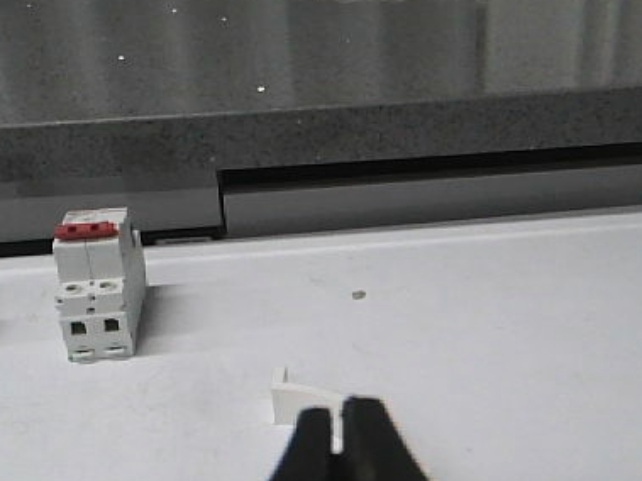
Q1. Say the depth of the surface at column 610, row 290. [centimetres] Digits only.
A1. 50.3

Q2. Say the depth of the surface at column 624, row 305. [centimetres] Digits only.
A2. 48.7

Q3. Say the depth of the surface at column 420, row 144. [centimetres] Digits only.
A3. 55.4

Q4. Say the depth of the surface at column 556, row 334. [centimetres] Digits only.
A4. 46.6

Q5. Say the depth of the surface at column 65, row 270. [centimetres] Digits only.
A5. 45.6

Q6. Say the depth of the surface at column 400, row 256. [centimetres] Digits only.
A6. 55.7

